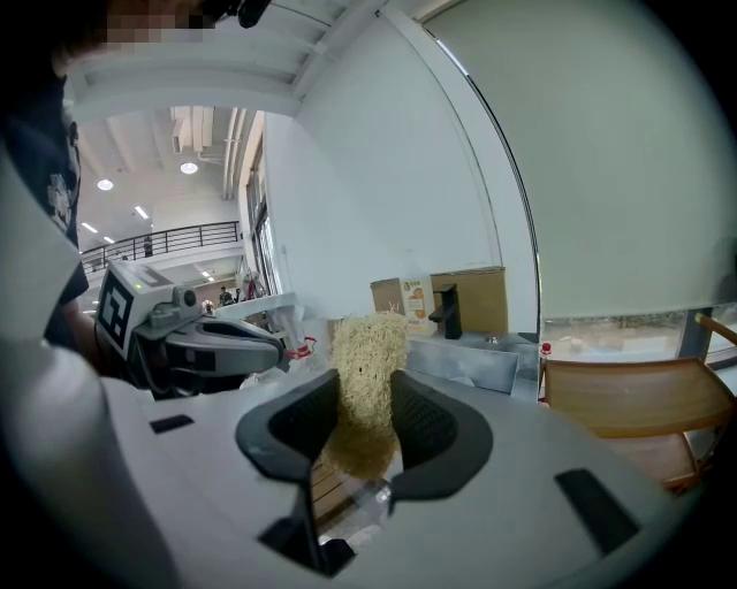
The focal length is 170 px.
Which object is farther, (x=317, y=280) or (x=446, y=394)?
(x=317, y=280)

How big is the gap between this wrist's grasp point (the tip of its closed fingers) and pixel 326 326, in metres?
1.259

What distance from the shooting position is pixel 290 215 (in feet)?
5.065

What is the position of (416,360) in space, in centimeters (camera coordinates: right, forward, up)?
(17.0, 58.3, -25.5)

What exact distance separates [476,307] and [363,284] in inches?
23.69

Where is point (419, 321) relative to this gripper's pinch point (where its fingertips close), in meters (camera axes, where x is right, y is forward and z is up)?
(0.183, 0.475, -0.058)

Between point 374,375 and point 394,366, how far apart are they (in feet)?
0.042

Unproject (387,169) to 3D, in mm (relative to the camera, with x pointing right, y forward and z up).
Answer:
(87, 707, 551)

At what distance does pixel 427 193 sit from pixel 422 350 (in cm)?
57.9

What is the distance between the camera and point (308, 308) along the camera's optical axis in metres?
1.635

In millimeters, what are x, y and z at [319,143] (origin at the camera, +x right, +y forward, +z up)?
(-357, 1024, 1066)

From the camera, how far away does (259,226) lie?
11.577ft

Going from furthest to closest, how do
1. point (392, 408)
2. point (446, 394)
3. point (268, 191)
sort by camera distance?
point (268, 191), point (392, 408), point (446, 394)

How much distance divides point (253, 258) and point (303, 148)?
433.3cm

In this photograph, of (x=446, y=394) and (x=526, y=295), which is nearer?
(x=446, y=394)

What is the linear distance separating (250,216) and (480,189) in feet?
18.851

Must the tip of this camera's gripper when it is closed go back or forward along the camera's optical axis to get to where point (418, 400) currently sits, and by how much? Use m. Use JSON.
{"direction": "back", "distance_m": 0.038}

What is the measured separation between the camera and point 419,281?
554 millimetres

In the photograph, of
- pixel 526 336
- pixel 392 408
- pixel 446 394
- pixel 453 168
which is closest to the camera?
pixel 446 394

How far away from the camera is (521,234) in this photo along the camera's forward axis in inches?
15.56

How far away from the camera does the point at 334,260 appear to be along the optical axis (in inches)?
44.78

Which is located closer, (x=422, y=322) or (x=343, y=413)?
(x=343, y=413)

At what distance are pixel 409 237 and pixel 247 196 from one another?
234.83 inches

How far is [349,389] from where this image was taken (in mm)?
91

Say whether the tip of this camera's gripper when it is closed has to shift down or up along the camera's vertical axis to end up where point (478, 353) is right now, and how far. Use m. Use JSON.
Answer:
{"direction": "down", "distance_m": 0.124}

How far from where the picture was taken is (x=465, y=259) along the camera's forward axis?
0.559 meters

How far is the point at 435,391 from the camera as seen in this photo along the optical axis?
2.59 inches
